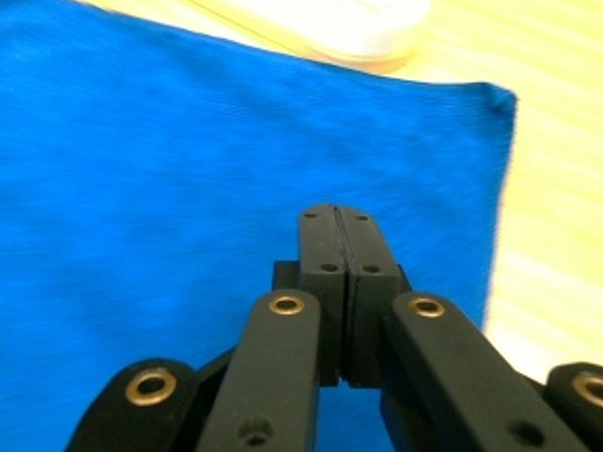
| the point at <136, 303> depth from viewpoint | 139 millimeters |
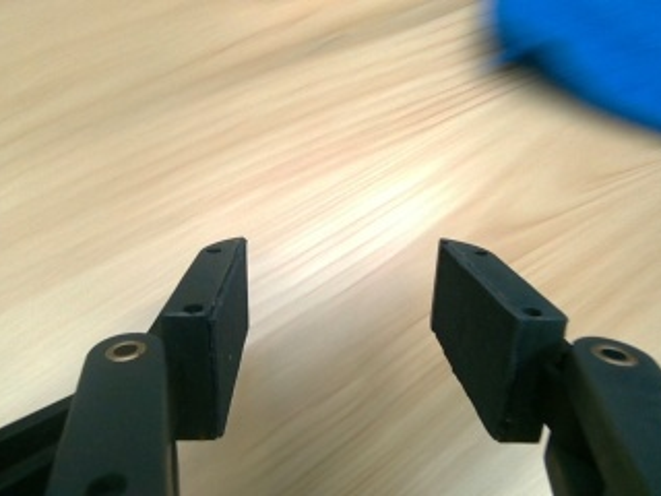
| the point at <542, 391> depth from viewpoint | 74 millimeters |
